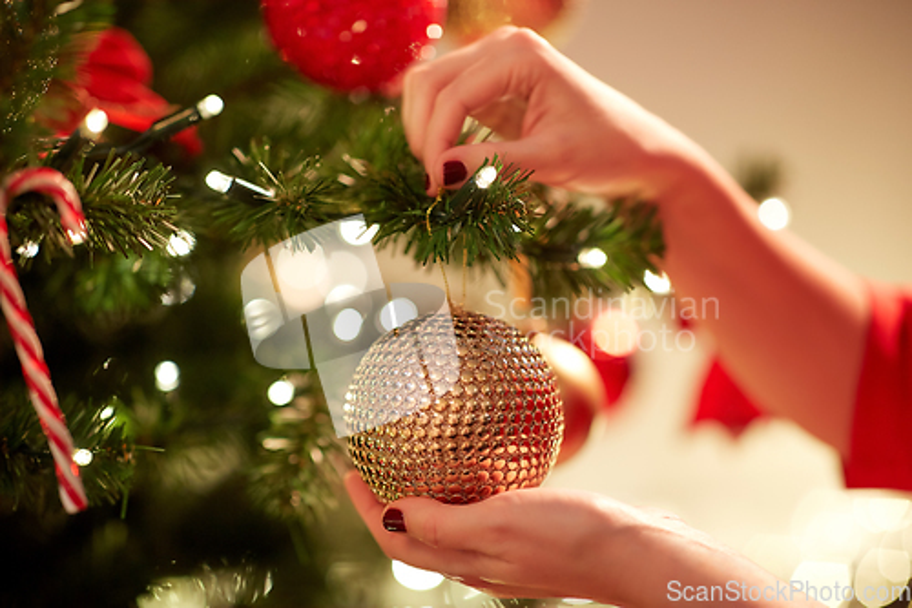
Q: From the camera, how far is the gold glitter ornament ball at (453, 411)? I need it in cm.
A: about 22.1 centimetres
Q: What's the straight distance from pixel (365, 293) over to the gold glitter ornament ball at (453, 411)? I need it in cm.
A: about 6.3 centimetres
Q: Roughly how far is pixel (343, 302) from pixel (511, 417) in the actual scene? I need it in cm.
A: about 8.1 centimetres
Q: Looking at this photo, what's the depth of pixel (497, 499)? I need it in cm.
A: about 22.9 centimetres
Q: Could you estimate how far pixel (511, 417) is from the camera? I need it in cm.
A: about 22.4 centimetres
